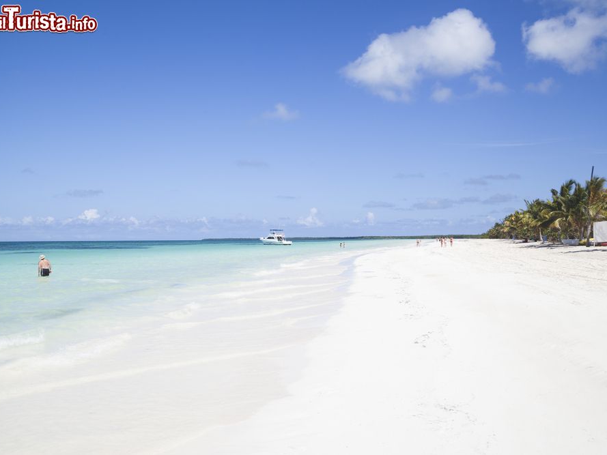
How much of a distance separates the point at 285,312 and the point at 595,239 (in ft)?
130

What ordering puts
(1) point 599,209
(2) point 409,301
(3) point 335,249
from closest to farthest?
(2) point 409,301 < (1) point 599,209 < (3) point 335,249

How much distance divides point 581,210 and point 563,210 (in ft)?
9.96

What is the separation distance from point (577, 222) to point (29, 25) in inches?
2017

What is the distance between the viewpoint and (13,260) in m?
44.5

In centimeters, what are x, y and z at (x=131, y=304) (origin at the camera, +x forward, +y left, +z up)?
(1372, 574, -257)

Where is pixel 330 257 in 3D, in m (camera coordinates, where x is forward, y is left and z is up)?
(45.73, -2.93, -3.32)

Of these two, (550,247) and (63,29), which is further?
(550,247)

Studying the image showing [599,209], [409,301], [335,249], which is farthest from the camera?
[335,249]

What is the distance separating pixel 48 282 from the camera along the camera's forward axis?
847 inches

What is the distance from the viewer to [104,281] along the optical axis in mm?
21666

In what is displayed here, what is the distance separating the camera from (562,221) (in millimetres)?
48039

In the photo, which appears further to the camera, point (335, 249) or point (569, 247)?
point (335, 249)

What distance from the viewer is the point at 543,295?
1222cm

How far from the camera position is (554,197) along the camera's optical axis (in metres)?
48.8

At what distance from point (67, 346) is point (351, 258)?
34767mm

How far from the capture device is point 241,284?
19308 millimetres

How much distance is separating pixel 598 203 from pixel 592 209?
0.81 metres

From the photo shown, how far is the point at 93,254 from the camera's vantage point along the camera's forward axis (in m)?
59.6

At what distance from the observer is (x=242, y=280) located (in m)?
21.2

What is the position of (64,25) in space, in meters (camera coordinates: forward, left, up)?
(14.77, 8.60, 7.27)

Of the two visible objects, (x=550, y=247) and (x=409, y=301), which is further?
(x=550, y=247)

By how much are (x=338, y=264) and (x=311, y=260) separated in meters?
5.93
